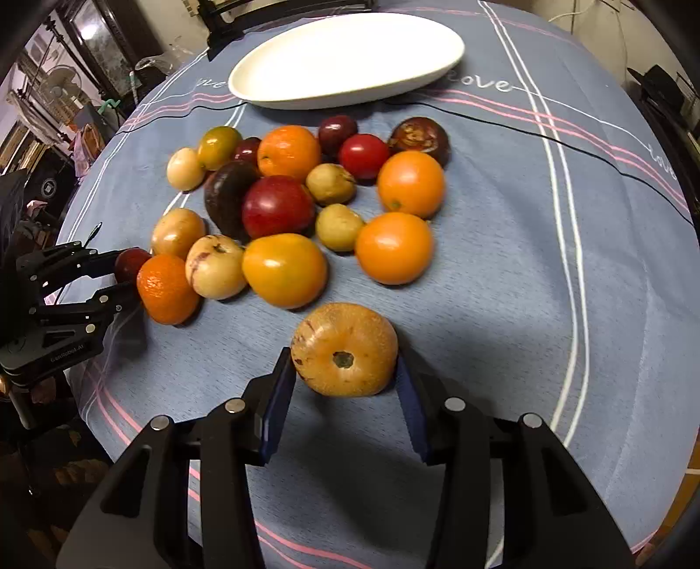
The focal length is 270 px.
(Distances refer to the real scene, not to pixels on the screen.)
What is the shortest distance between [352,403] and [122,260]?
0.627ft

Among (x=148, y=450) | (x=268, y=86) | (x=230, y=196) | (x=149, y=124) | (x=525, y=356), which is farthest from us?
(x=149, y=124)

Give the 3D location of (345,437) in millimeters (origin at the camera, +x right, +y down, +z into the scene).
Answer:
(0, 73, 115)

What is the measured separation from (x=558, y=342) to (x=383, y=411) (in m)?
0.098

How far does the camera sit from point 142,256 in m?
0.161

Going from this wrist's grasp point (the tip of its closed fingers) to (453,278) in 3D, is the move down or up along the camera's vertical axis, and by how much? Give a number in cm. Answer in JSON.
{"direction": "up", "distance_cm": 4.1}

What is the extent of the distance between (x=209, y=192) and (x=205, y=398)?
12.3cm

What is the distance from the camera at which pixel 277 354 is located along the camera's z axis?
5.35 inches

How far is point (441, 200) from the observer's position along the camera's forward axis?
13.3 cm

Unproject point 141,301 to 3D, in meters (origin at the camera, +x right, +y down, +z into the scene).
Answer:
(-0.165, 0.013, 0.170)

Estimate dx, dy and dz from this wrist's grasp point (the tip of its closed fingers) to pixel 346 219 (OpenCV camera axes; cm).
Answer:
(-0.1, -7.0, 0.6)

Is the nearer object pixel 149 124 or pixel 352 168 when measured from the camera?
pixel 352 168

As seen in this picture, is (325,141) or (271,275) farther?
(325,141)

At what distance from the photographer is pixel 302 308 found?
14.3 cm

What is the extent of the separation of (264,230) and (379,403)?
0.105 meters

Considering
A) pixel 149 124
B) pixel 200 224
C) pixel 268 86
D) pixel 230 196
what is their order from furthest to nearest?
1. pixel 149 124
2. pixel 268 86
3. pixel 200 224
4. pixel 230 196

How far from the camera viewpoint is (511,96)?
165 millimetres

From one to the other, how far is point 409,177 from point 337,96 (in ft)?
0.333

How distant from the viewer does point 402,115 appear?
17.8cm

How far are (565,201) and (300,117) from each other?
224mm

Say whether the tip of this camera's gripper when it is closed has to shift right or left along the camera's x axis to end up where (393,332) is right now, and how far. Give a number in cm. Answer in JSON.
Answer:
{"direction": "right", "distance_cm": 1.8}

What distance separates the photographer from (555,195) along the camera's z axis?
0.436ft

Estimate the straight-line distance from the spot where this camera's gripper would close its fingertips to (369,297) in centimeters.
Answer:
3.3

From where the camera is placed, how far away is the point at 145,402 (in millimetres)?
136

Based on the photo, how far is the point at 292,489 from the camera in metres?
0.109

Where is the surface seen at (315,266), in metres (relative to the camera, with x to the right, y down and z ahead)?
(-0.015, -0.009, 0.126)

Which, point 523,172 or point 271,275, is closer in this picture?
point 271,275
